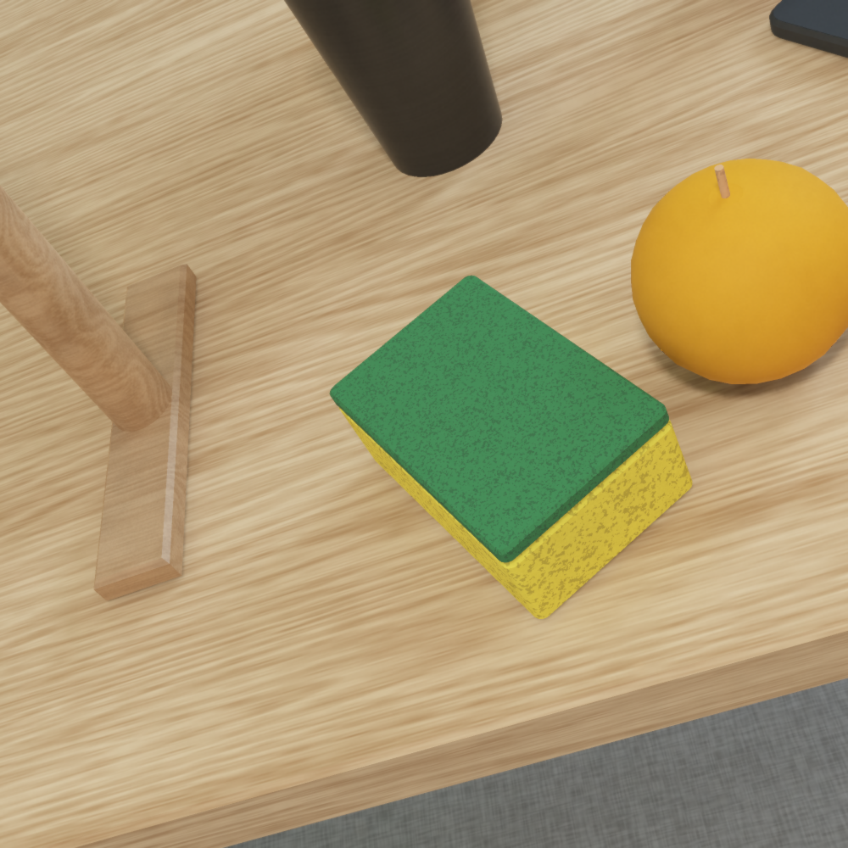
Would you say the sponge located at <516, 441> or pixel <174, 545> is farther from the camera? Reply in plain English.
Comparing the sponge located at <516, 441> with pixel <174, 545>, the object at greater depth is pixel <174, 545>.
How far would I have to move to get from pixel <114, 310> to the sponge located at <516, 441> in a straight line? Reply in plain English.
Between pixel <114, 310> and the sponge located at <516, 441>, the distance is 0.257 m.
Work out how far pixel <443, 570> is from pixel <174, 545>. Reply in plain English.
Pixel <174, 545> lies at a distance from pixel <443, 570> of about 0.101 m.
